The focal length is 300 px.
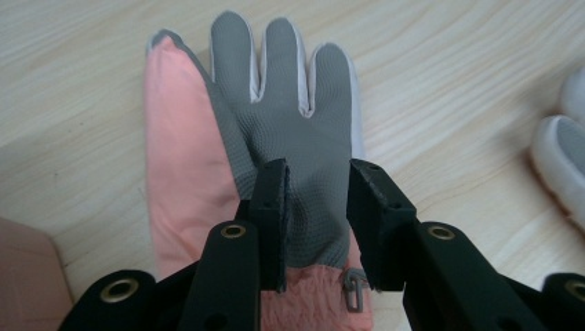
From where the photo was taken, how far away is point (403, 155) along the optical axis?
17.1 cm

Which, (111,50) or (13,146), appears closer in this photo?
(13,146)

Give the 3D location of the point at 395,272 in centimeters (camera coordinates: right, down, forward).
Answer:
(2.7, 2.8, 7.8)

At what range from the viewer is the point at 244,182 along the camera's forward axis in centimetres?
11.6

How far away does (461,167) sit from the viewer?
16.7cm

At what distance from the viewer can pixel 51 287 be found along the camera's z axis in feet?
0.444

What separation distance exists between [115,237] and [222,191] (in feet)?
0.271

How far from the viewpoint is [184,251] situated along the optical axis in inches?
4.77

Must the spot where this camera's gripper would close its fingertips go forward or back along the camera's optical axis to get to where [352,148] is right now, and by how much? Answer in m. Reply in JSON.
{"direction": "forward", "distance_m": 0.029}

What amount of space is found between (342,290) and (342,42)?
163 millimetres

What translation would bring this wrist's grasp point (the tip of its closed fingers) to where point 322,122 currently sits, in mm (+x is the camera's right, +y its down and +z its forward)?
(5, -29, 37)

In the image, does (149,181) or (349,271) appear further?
(149,181)

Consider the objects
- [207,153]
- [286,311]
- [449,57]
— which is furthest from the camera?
[449,57]

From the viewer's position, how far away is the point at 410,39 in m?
0.204

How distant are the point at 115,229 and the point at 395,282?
0.147 m

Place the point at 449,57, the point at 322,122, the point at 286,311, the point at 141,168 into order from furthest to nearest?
1. the point at 449,57
2. the point at 141,168
3. the point at 322,122
4. the point at 286,311

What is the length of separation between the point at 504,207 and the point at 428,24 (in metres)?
0.133

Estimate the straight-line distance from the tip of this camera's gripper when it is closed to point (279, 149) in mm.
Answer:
24

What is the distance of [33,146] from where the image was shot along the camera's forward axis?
181 millimetres

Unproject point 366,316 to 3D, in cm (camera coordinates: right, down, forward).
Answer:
(2.7, 5.5, 10.8)

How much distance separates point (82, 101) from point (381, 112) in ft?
0.626

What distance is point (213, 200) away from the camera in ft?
0.392

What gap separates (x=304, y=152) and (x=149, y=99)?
8.3cm

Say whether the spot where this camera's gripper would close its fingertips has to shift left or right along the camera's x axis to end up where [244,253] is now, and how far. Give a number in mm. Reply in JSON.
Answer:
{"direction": "left", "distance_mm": 20}

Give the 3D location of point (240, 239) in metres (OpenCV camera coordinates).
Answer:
(-0.012, 0.016, 0.067)

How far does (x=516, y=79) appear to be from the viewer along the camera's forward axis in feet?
0.620

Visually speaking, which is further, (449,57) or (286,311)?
(449,57)
